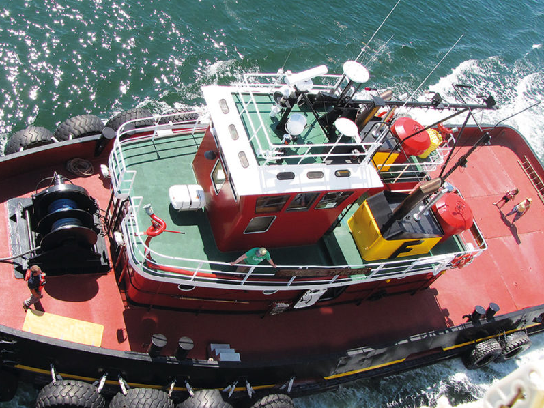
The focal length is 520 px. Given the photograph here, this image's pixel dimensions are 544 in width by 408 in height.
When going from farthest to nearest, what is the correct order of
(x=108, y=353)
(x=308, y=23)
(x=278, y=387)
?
1. (x=308, y=23)
2. (x=278, y=387)
3. (x=108, y=353)

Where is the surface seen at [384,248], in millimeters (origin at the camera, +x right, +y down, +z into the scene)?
(2208, 879, 10286)

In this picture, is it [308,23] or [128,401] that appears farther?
[308,23]

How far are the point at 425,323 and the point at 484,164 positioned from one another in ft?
18.9

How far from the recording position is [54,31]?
17656mm

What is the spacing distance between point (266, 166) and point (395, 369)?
6246 mm

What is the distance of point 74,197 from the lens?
9593 millimetres

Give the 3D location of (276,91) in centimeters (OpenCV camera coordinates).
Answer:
(8, -205, 939)

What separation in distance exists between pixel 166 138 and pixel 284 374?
5.43 metres

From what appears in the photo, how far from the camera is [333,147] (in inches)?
342

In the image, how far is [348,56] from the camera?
2066cm

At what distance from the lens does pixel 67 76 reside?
16784mm

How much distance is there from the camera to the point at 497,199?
47.8 ft

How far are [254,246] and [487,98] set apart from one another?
5.78 meters

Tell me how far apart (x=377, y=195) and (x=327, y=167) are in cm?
209

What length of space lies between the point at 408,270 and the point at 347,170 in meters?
3.02

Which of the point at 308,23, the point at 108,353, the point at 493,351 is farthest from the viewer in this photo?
the point at 308,23

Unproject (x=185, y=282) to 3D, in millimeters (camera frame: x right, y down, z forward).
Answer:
(-1476, 1351, 8806)

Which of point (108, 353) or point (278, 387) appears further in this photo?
point (278, 387)

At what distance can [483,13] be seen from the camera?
25187 mm

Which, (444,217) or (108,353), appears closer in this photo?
(108,353)

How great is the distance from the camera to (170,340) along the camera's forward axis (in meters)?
9.65

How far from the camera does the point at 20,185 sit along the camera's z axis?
10.5m
